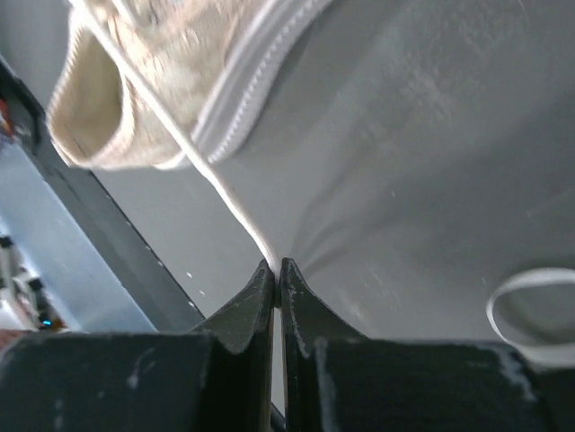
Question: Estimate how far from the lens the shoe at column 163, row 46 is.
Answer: Approximately 5.1in

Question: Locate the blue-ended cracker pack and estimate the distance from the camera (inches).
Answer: Can't see any blue-ended cracker pack

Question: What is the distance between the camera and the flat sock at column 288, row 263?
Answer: Not found

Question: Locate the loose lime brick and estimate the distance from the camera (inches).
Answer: Not found

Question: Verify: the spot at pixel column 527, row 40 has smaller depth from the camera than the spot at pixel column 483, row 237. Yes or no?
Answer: Yes

